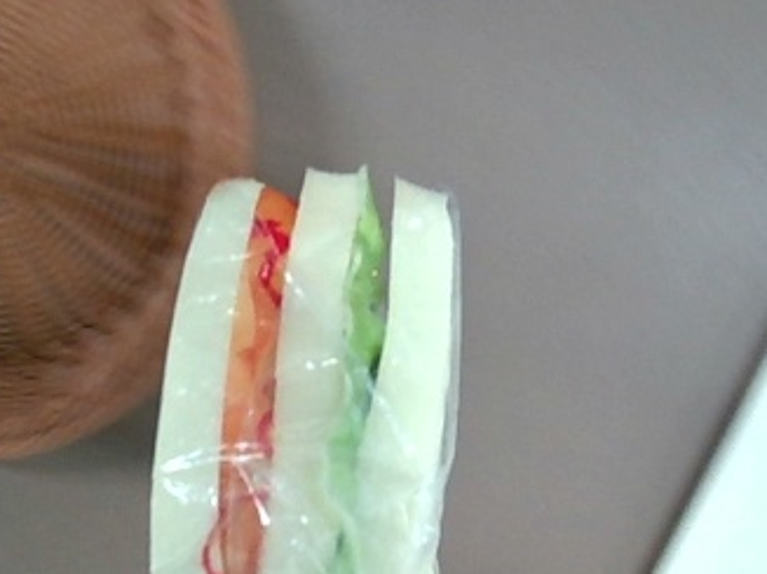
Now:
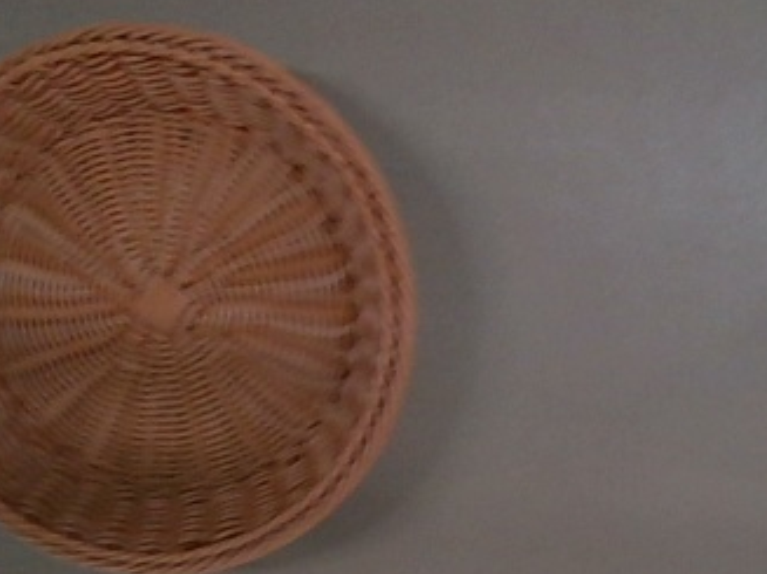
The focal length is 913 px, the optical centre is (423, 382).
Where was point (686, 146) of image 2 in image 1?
[614, 149]
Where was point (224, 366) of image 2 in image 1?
[17, 229]
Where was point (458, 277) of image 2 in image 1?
hidden
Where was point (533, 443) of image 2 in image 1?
hidden
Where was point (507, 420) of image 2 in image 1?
hidden
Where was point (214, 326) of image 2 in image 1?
[18, 179]
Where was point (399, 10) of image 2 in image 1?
out of view
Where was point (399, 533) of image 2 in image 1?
hidden
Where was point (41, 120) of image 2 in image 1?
out of view
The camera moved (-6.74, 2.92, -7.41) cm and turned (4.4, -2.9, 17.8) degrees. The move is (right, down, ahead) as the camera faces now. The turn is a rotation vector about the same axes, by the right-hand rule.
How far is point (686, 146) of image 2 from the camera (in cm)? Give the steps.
Same point in image 1: (614, 149)
Lens distortion: small
Without the rotation = (614, 149) rotated by (-4.4, 2.9, -17.8) degrees = (589, 166)
Disparity in x = 589 - 686 = -97 px
Pixels from centre = 589 - 423 = 166 px
Depth = (focal length · move right - pixels from centre · move ahead) / disparity = (913 · (-6.74) - 166 · (-7.41)) / (-97) = (-6153.62 - (-1230.06)) / (-97) = -4923.56 / (-97) = 50.8 cm
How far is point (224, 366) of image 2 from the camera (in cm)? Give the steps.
Same point in image 1: (17, 229)
Lens distortion: small
Without the rotation = (17, 229) rotated by (-4.4, 2.9, -17.8) degrees = (56, 422)
Disparity in x = 56 - 224 = -168 px
Pixels from centre = 56 - 423 = -367 px
Depth = (focal length · move right - pixels from centre · move ahead) / disparity = (913 · (-6.74) - (-367) · (-7.41)) / (-168) = (-6153.62 - 2719.47) / (-168) = -8873.09 / (-168) = 52.8 cm
